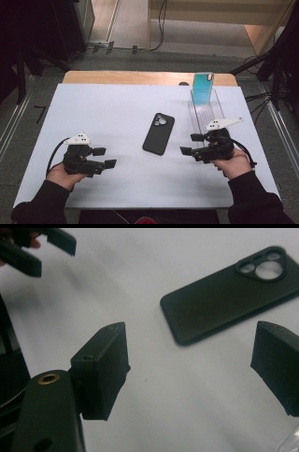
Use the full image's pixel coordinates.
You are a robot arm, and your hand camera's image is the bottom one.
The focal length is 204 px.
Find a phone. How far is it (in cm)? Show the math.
Position in the image: (236, 292)
Opposite edges: (168, 323), (298, 264)
Size in the image = √((298 − 168)² + (323 − 264)²) = 143 px
True size ≈ 16.5 cm
Depth = focal length × true size ÷ size in the image = 204 × 16.5 ÷ 143 = 23.5 cm
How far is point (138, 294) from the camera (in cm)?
28.7
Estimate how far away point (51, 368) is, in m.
0.261
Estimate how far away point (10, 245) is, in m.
0.209
